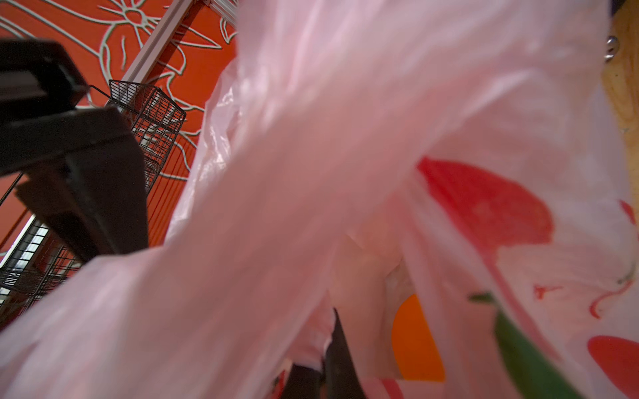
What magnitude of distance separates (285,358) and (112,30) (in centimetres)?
72.4

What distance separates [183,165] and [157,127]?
95 mm

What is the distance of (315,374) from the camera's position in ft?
0.21

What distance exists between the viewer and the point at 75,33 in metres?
0.45

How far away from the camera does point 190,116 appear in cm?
58.2

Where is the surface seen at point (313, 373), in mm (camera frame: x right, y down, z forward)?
(-3, 48, 63)

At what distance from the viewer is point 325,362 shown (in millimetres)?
67

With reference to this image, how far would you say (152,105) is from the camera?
1.664 feet

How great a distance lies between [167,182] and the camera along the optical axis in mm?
530

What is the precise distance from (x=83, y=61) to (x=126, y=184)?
61.3 centimetres

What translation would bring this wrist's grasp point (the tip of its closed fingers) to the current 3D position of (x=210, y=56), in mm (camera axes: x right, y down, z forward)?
(-318, -409, 533)

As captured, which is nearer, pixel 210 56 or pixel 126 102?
pixel 126 102

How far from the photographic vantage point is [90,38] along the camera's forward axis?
1.526 feet

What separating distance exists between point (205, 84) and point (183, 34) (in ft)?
0.40

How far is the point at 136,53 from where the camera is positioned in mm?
516

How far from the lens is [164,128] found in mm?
508

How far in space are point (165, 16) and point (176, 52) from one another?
2.85 inches

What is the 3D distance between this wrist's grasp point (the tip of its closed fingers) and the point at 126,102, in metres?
0.61

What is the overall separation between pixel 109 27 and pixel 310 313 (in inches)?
28.41

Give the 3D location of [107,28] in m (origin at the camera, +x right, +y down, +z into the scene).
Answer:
(-0.469, -0.335, 0.486)

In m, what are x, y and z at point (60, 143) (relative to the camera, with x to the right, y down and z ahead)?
(-0.085, -0.015, 0.072)
